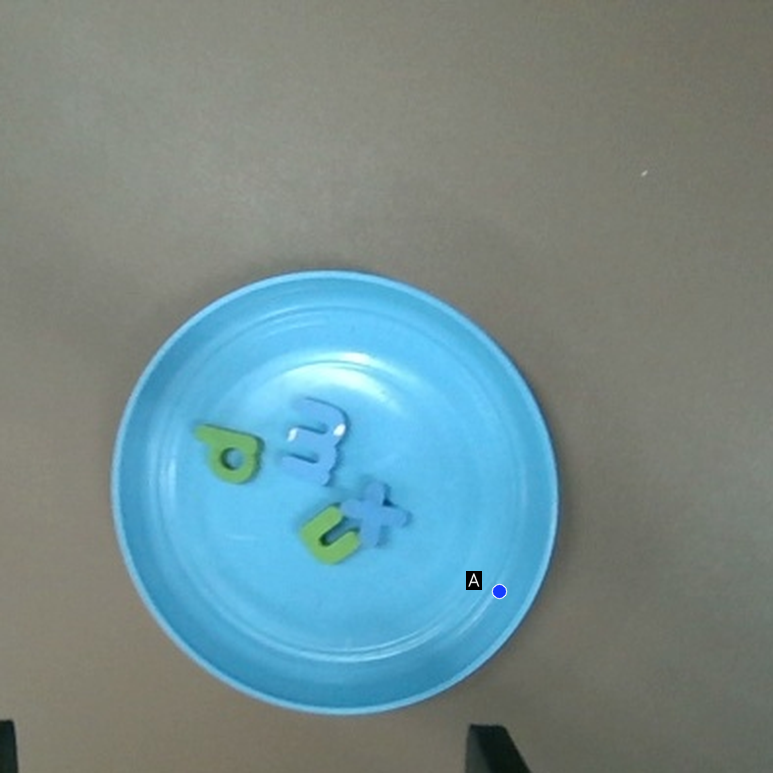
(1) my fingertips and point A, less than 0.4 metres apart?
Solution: yes
